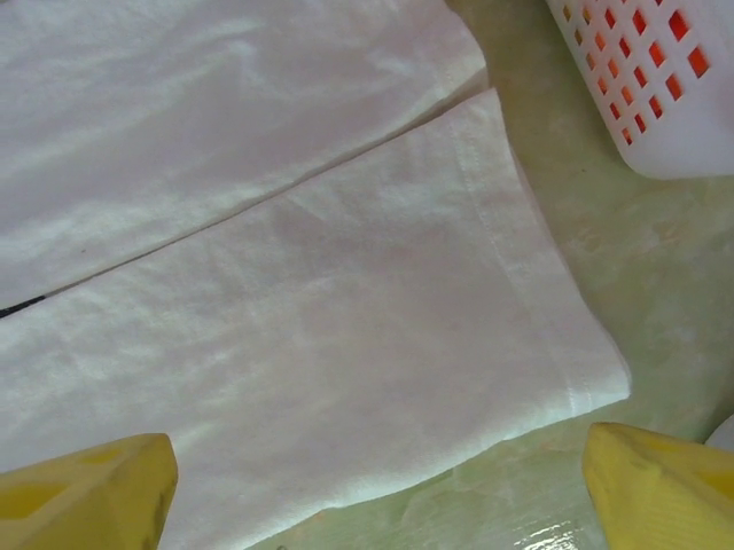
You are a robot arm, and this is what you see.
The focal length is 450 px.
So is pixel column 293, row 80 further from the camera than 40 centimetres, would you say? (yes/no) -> no
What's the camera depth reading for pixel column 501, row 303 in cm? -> 17.8 centimetres
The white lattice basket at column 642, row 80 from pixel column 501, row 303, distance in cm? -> 8.8 centimetres
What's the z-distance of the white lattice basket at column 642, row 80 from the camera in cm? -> 13.4 centimetres
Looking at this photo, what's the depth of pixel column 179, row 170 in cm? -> 19.0 centimetres
